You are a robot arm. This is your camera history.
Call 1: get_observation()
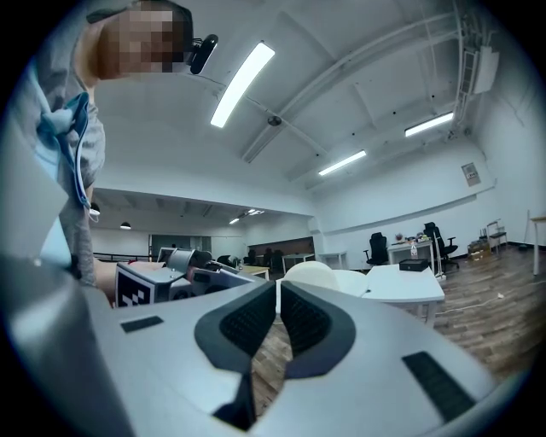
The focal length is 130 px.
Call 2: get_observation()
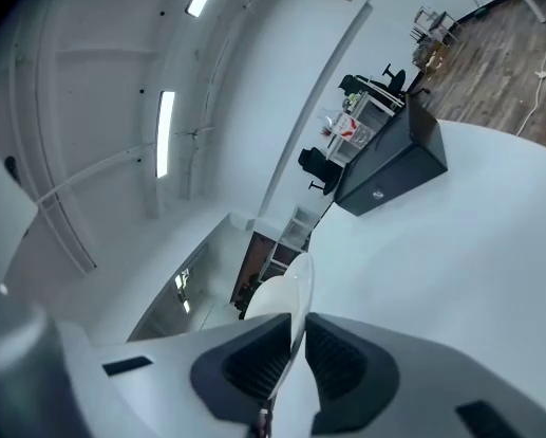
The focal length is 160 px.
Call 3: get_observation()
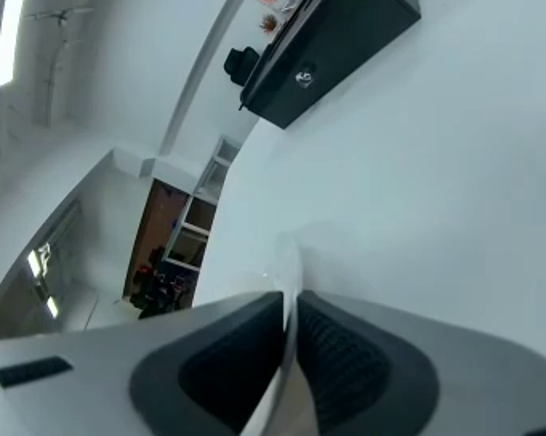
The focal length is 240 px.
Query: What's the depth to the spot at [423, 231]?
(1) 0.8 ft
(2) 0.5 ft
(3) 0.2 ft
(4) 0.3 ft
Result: 4
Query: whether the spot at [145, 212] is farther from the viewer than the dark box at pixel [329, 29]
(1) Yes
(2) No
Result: 1
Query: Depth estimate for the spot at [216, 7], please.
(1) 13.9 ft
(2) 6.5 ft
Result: 2
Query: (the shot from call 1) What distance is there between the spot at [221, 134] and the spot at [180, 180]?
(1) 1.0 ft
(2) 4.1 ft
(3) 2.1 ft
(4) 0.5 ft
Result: 2
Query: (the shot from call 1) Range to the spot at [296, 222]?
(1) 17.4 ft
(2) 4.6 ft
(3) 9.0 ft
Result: 1
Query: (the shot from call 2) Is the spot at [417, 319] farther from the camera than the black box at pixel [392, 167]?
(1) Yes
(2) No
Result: 2
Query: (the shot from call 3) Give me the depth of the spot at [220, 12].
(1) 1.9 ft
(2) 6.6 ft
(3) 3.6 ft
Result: 2
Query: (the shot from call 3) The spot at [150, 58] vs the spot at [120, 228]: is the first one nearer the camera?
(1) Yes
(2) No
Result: 1
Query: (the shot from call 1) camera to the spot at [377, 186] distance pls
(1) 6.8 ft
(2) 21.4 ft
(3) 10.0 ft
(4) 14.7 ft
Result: 3
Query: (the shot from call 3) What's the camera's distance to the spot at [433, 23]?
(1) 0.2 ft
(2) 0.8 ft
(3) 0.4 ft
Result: 3
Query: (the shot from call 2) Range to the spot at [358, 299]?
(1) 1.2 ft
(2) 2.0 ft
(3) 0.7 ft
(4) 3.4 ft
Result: 3
